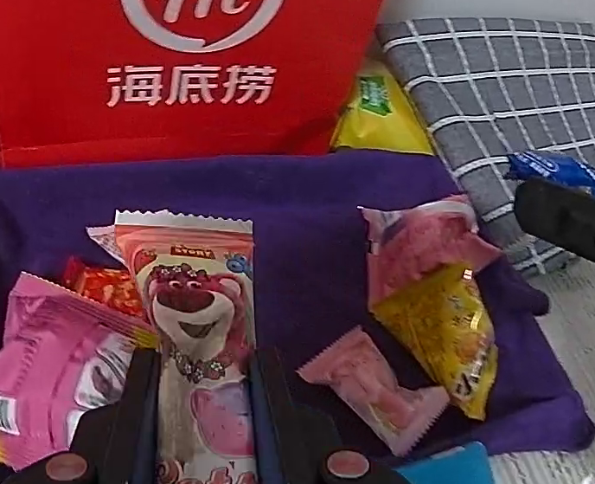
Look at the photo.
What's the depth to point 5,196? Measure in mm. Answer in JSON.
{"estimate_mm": 272}
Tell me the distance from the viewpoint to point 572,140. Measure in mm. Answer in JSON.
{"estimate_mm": 477}
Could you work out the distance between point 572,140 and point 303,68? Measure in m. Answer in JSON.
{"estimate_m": 0.324}
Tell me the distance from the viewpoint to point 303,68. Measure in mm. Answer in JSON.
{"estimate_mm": 303}
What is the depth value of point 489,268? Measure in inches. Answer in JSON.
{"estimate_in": 13.2}
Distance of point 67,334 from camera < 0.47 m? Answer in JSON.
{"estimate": true}
